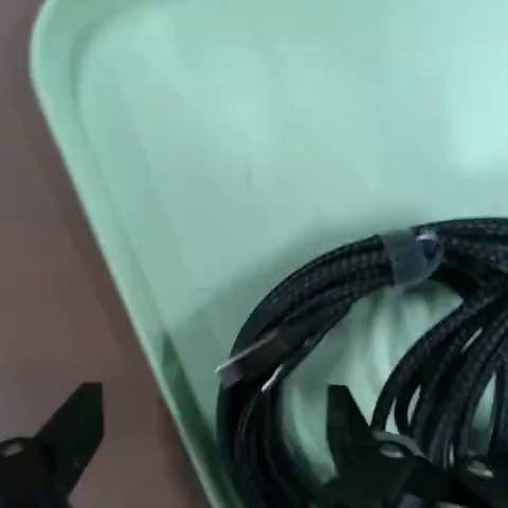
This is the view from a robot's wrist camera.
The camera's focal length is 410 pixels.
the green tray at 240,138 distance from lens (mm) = 165
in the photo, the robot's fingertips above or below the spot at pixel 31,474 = above
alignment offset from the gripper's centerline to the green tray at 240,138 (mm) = right 9 / up 98
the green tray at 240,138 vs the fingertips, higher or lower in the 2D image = higher
